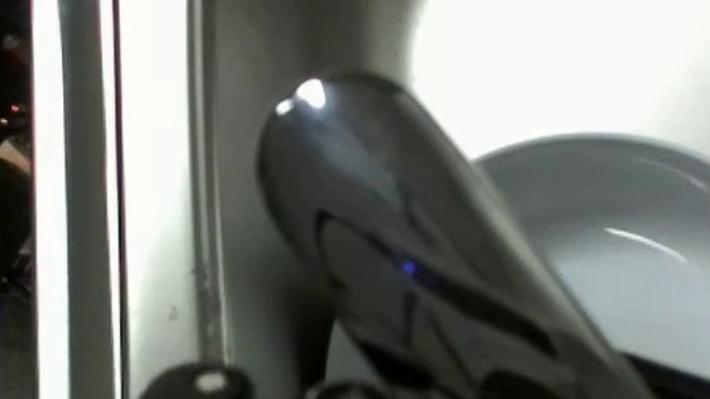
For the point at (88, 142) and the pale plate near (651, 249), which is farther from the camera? the pale plate near (651, 249)
